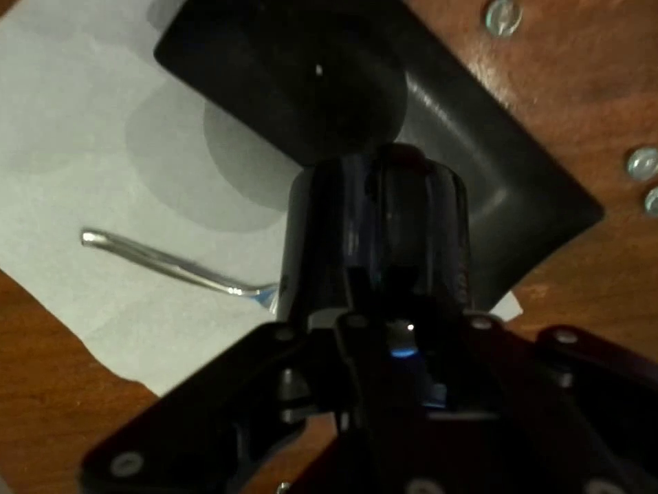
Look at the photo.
Straight-line distance, the mug at x=328, y=226 to the tray at x=513, y=192: 178mm.
Between the mug at x=328, y=226 and the spot at x=69, y=229, the one that lies farther from the camera is the spot at x=69, y=229.
Given the spot at x=79, y=431 and the spot at x=372, y=229, the farther one from the lens is the spot at x=79, y=431.
